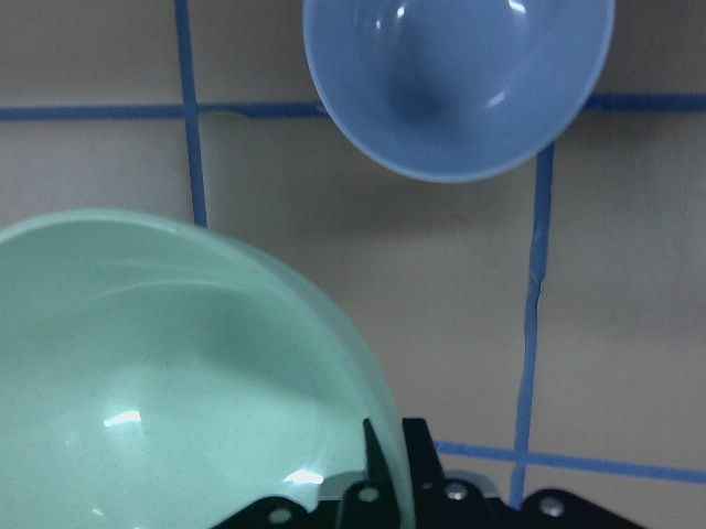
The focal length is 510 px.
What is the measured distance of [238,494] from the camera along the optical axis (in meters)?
0.181

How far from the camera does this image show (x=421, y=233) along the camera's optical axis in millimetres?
344

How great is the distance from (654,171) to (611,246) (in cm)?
5.1

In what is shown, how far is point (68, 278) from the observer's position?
0.511 ft

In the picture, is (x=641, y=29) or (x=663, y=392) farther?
(x=663, y=392)

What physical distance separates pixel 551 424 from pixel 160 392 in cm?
28.2

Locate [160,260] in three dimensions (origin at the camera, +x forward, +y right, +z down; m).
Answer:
(0.163, -0.062, -0.002)

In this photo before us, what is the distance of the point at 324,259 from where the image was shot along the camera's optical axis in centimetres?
36.2

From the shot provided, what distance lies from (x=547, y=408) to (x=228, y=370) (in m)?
0.259

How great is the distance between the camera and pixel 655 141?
304 millimetres

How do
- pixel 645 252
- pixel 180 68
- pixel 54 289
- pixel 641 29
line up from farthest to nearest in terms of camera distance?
pixel 180 68
pixel 645 252
pixel 641 29
pixel 54 289

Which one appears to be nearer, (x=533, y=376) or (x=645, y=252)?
(x=645, y=252)

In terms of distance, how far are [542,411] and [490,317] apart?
78mm

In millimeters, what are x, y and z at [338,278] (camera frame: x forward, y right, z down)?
(364, -13, 8)

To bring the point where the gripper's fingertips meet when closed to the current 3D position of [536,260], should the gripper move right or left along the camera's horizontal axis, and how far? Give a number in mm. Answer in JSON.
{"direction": "right", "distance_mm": 106}

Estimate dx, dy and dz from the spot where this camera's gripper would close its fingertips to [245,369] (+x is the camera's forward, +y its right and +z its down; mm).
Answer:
(21, -52, -21)

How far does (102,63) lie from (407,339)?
28.9 centimetres

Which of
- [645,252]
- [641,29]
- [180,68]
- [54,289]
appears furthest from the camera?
[180,68]

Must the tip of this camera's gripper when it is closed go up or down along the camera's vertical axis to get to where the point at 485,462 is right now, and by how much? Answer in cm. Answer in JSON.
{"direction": "down", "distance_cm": 8.7}

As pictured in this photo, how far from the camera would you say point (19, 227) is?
13.8cm

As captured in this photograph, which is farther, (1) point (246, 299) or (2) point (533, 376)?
(2) point (533, 376)

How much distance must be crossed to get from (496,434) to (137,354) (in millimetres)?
277

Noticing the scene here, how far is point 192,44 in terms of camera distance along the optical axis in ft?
1.118

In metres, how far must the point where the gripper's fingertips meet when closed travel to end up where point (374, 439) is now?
0.020

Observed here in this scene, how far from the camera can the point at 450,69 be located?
302 mm

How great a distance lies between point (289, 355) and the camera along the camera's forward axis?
6.95 inches

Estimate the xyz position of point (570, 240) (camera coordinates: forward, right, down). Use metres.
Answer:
(0.327, 0.137, -0.016)
